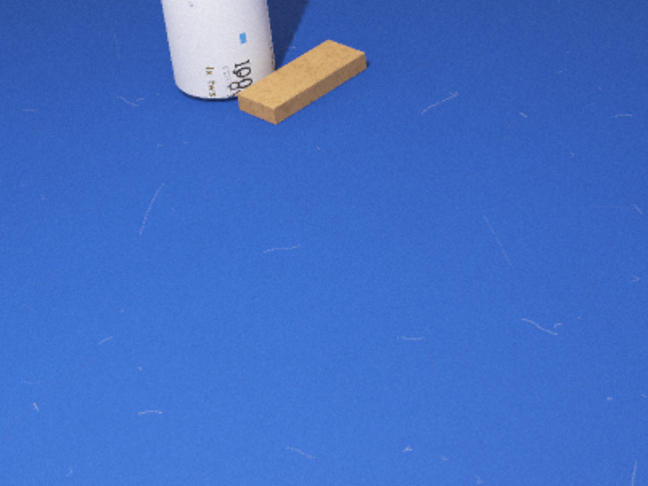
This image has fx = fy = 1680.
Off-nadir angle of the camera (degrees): 55
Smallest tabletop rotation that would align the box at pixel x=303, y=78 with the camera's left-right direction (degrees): 47
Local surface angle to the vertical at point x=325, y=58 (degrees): 90
